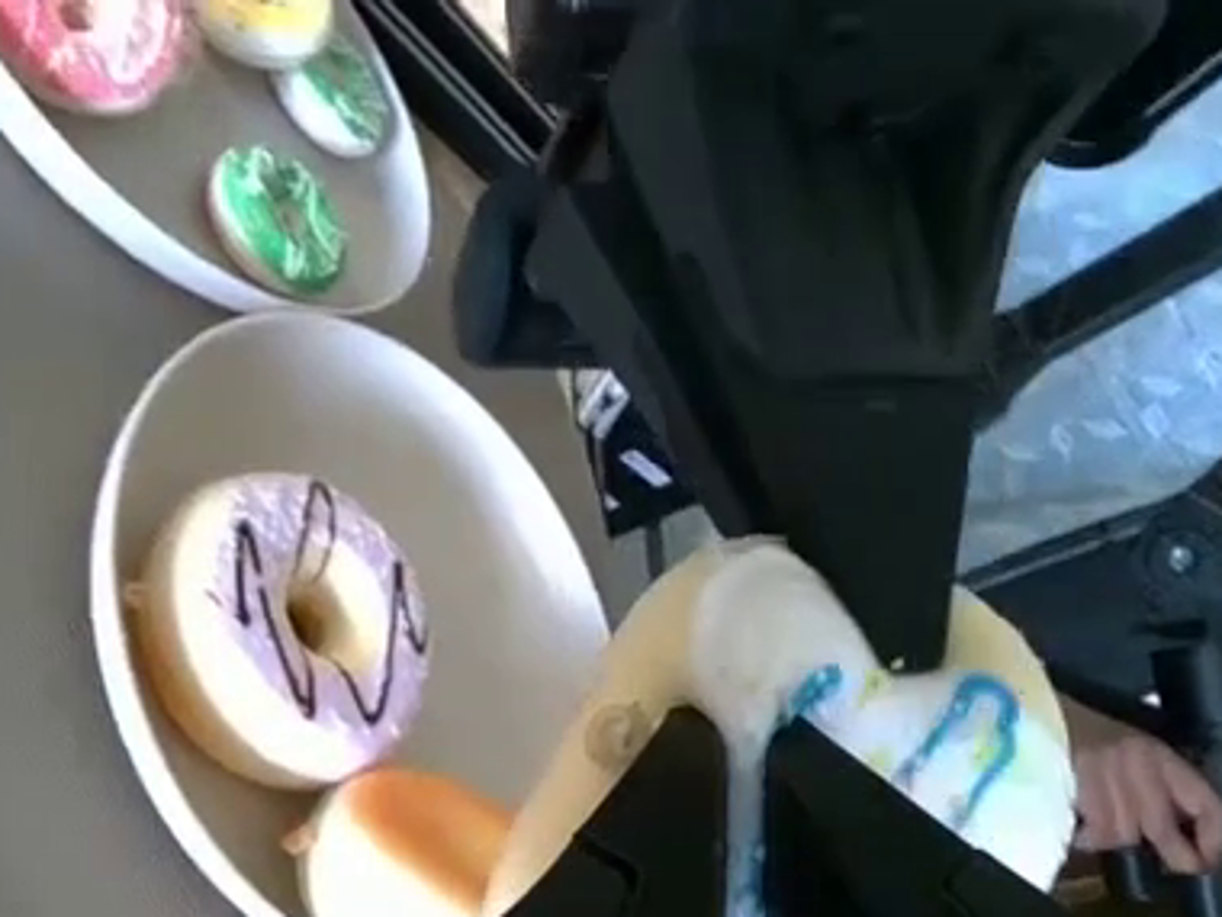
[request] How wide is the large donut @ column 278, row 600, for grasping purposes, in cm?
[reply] Just about 7.7 centimetres.
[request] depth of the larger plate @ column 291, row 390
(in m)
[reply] About 0.323 metres.
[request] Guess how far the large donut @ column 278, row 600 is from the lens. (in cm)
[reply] The large donut @ column 278, row 600 sits about 26.4 centimetres away.
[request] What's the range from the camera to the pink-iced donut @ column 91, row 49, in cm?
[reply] Somewhere near 29.7 centimetres.
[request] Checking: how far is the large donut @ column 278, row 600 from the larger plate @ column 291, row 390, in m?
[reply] Roughly 0.089 metres in a straight line.
